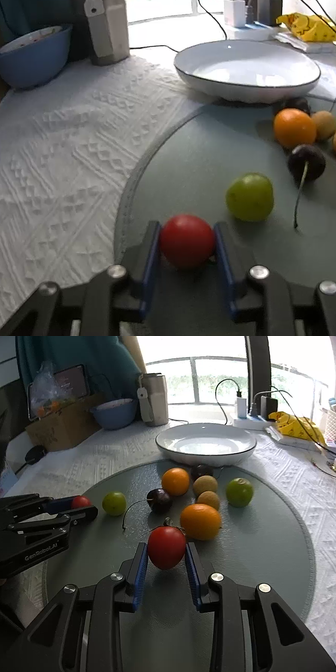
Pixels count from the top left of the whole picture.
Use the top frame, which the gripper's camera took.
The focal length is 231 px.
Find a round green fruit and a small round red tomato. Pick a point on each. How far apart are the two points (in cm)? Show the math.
Round green fruit: at (249, 197), depth ~ 12.3 cm
Small round red tomato: at (186, 241), depth ~ 10.3 cm
Offset in the image plane ~ 3.9 cm
Depth offset = 12.3 - 10.3 = 2.0 cm
Straight-line distance = sqrt(offset in the image plane**2 + depth offset**2) = sqrt(3.9**2 + 2.0**2) = 4.4 cm
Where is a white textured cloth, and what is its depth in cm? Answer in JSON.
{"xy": [37, 155], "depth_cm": 19.3}
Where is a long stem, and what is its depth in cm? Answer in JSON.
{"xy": [306, 163], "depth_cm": 13.6}
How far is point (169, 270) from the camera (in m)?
0.119
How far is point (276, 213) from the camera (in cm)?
13.8
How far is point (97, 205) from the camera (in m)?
0.153
